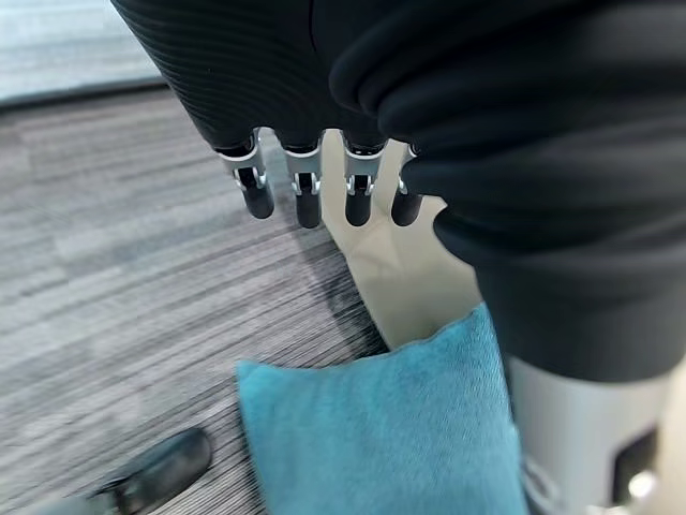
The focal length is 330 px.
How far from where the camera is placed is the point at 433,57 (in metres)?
0.054

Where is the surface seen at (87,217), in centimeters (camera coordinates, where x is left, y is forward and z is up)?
(50.6, 64.8, 11.5)

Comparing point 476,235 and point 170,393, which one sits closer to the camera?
point 476,235

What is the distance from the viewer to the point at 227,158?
0.433 feet

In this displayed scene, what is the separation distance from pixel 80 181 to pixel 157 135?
0.600 ft

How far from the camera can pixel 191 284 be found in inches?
25.16

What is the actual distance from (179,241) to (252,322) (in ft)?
0.726

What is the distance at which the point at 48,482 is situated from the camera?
0.484 metres

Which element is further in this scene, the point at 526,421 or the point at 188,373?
the point at 188,373

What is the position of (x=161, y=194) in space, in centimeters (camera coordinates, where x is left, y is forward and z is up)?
(39.3, 70.1, 17.1)

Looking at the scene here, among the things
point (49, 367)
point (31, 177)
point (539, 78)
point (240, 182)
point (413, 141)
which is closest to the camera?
point (539, 78)

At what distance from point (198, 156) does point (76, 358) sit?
0.468 meters

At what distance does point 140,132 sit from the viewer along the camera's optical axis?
74.6cm

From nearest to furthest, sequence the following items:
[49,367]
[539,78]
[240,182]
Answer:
[539,78]
[240,182]
[49,367]

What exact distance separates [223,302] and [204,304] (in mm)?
34

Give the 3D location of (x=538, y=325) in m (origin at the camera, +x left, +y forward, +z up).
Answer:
(-0.036, 0.064, -0.009)

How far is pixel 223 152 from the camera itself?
12.7 cm

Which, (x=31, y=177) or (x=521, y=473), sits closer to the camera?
(x=521, y=473)

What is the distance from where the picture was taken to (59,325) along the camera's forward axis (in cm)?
56.5

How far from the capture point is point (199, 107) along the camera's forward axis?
0.096 metres

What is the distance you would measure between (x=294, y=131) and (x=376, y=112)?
0.138 feet

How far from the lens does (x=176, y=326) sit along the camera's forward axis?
1.982ft

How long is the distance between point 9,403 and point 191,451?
0.949 feet
